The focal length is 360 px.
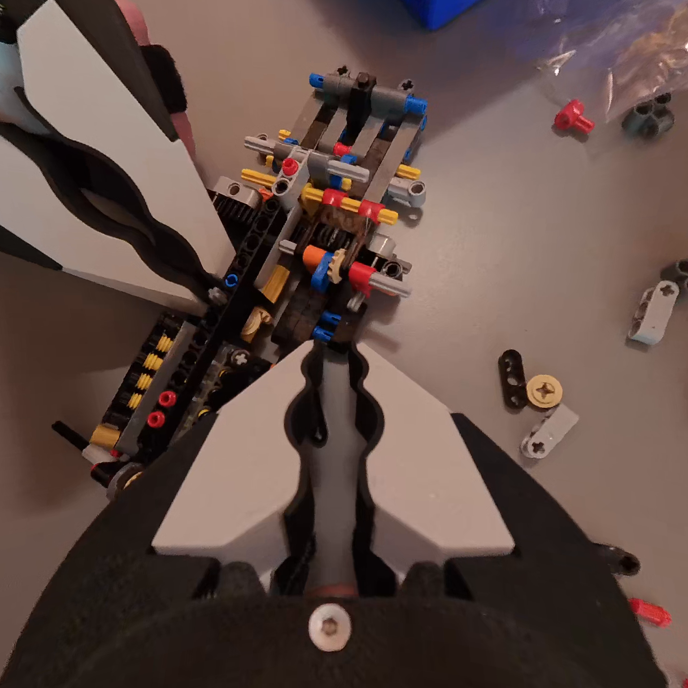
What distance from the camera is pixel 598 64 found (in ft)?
0.567

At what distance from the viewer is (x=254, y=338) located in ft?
0.531

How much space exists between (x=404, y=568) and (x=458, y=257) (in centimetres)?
13.0

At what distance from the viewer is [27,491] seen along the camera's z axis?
0.157m

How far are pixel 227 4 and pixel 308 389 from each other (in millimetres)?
236

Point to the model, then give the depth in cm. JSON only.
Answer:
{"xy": [323, 236], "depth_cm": 14.4}

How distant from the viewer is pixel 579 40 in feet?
0.585

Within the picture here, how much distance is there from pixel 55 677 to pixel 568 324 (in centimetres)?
17.4

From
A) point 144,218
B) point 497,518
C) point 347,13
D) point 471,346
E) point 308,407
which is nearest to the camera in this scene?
point 497,518

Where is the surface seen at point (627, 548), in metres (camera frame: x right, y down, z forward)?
(0.101, 0.074, 0.125)

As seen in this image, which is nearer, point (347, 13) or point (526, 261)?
point (526, 261)

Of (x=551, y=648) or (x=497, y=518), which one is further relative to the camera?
(x=497, y=518)

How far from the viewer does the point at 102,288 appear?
0.592 feet

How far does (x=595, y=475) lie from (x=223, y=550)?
5.39 inches

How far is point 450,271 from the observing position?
6.35 inches

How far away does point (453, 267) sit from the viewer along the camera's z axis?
0.530 feet

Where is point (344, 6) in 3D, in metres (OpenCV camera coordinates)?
(-0.001, -0.172, 0.206)

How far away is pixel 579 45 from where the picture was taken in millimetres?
178
